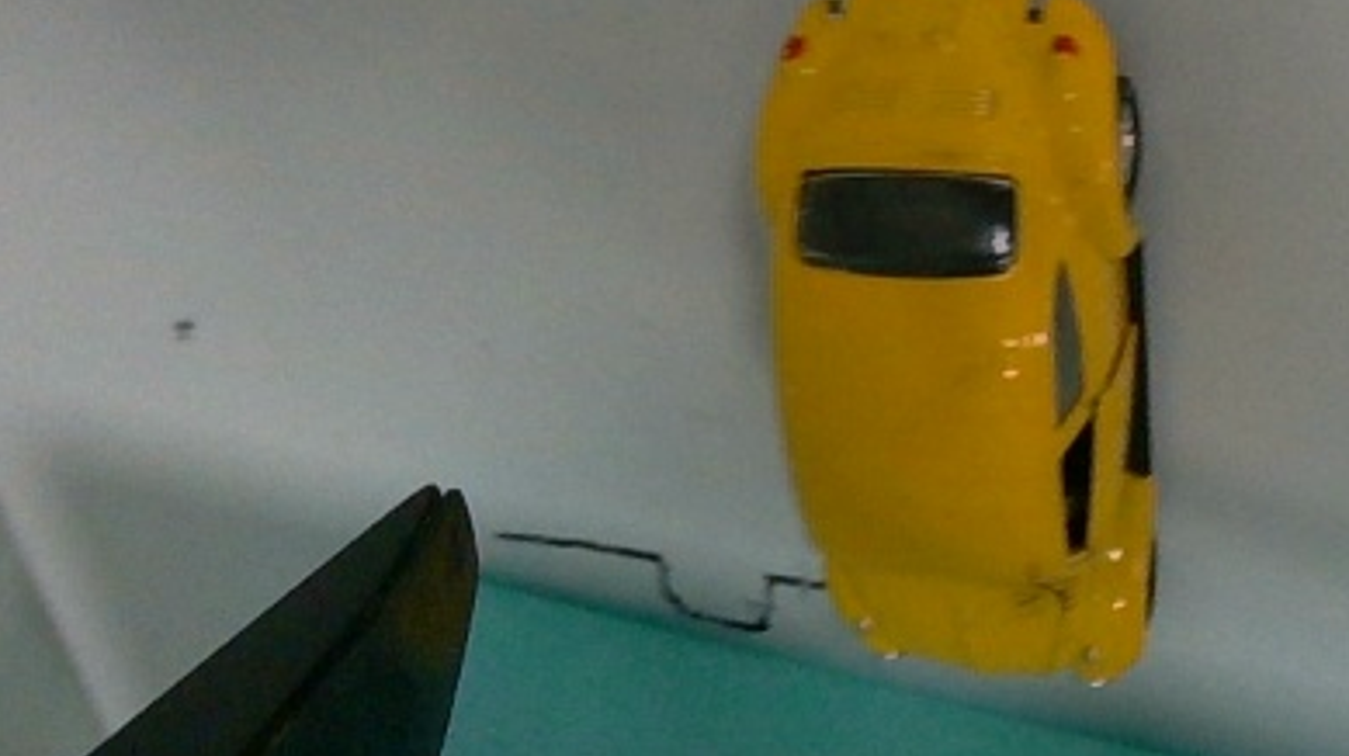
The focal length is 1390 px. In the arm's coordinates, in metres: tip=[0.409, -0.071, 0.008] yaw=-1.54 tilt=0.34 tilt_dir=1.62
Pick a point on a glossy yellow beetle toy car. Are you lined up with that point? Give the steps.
Glossy yellow beetle toy car: at (948, 119)
Spot straight below the gripper: (1180, 60)
Error right in the image: about -0.022 m
Error up in the image: about 0.000 m
Image right, in the arm's axes = (cos(yaw), sin(yaw)) = (cos(-1.54), sin(-1.54)) = (0.031, -1.000)
Image up, in the arm's axes = (-sin(yaw), cos(yaw)) = (1.000, 0.031)
Move = error right * image right + error up * image up = -0.022 * (0.031, -1.000) + 0.000 * (1.000, 0.031) = (-0.001, 0.022) m
Target = tip + move = (0.409, -0.071) + (-0.001, 0.022) = (0.408, -0.049) m
Distance to move = sqrt((-0.001)^2 + 0.022^2) = 0.022 m
Lined up (within 0.02 m)? 0.022 >= 0.02, so no
